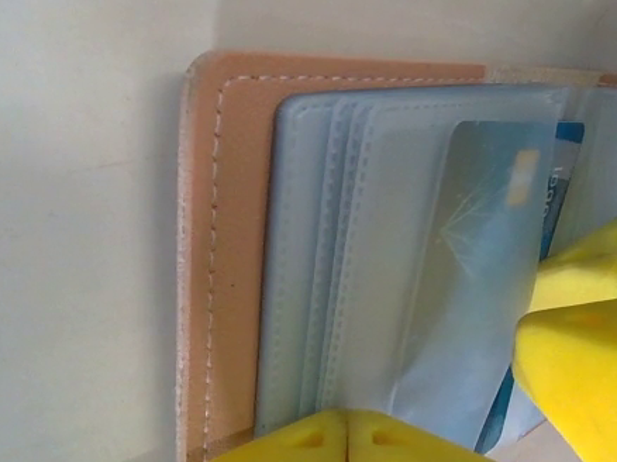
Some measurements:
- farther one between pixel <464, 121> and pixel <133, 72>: pixel <464, 121>
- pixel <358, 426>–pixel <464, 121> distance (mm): 51
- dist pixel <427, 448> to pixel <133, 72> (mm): 61
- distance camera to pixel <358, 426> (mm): 83
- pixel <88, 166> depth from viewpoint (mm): 64
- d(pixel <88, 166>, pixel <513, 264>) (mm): 86
